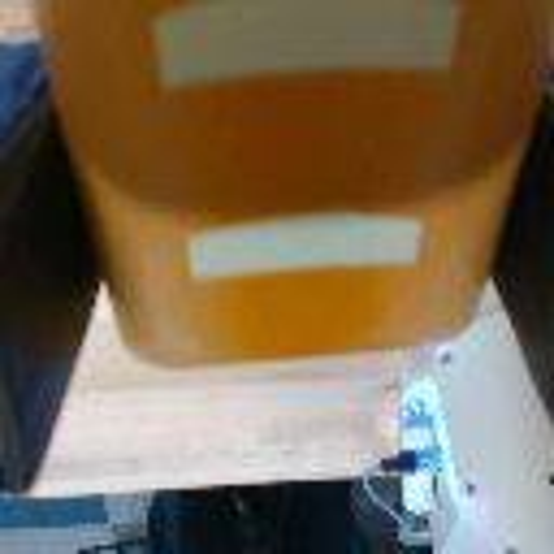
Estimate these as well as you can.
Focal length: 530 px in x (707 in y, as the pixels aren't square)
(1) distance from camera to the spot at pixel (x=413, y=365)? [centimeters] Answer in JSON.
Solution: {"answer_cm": 48.3}
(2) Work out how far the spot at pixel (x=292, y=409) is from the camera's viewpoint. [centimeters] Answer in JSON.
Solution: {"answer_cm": 52.3}
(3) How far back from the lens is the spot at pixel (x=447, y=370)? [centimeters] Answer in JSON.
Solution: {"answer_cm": 45.3}
